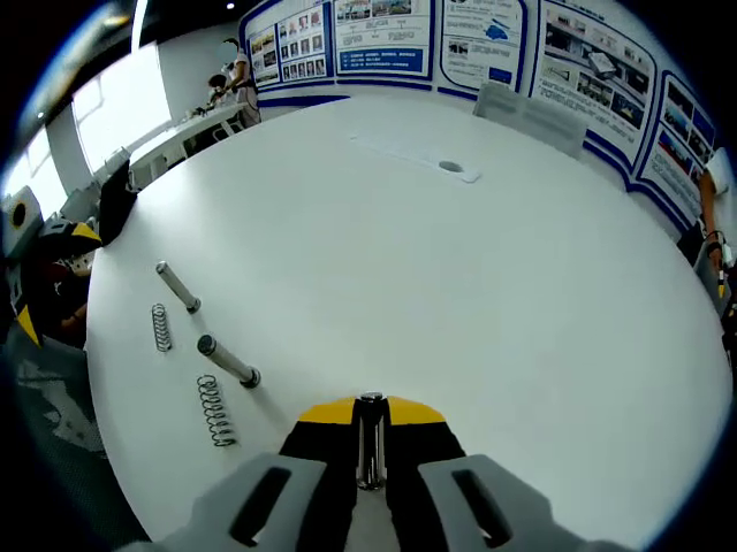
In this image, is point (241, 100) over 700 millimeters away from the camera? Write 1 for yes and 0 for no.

1

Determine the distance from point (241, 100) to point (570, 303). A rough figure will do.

2666 millimeters.

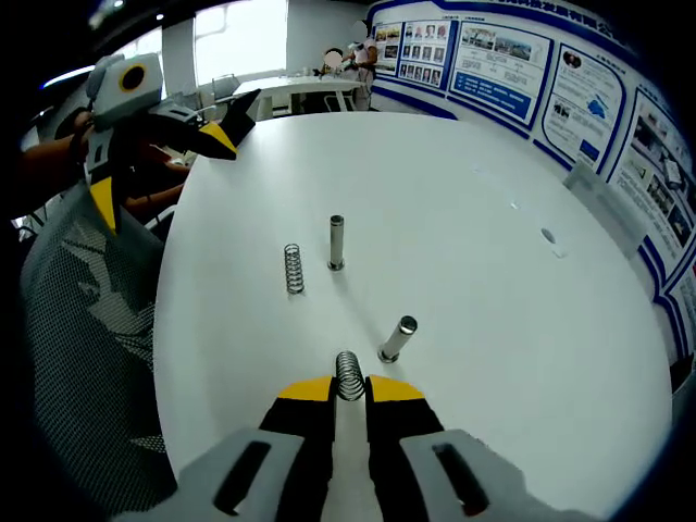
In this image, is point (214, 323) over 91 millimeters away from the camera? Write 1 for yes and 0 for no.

1

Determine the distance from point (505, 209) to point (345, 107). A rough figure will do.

1987 millimeters.

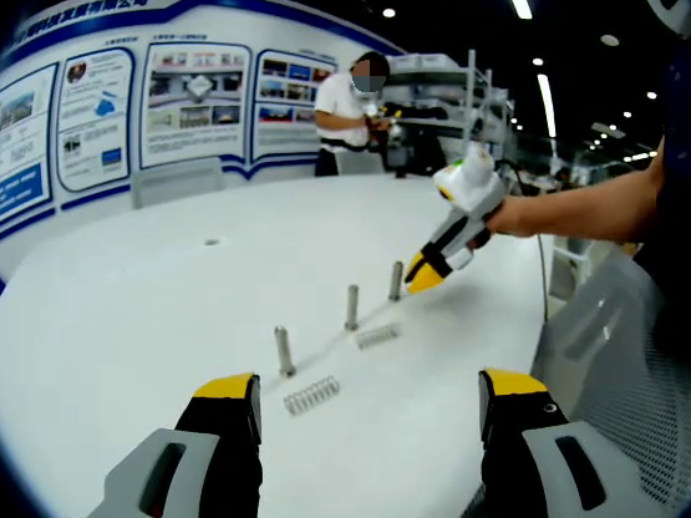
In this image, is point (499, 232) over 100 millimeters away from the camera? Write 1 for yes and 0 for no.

1

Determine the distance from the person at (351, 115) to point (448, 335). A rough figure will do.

1494 millimeters.

